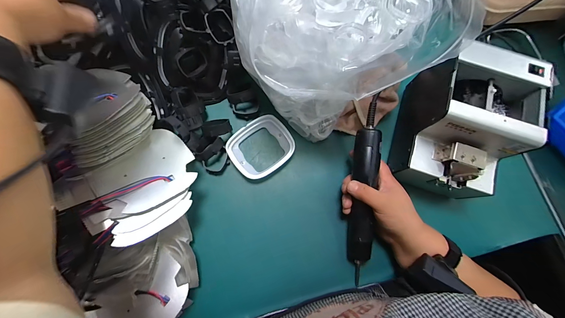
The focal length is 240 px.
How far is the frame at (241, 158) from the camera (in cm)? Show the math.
Edge pixels: (235, 167), (286, 127)
True size parallel to the image plane ≈ 11.1 cm
Size in the image = √((286 - 235)² + (167 - 127)²) = 65 px
Depth = focal length · true size / size in the image = 240 · 11.1 / 65 = 41.0 cm
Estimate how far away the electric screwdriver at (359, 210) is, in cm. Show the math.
Edge pixels: (373, 95), (356, 286)
True size parallel to the image plane ≈ 29.2 cm
Size in the image = √((373 - 356)² + (286 - 95)²) = 192 px
Depth = focal length · true size / size in the image = 240 · 29.2 / 192 = 36.5 cm
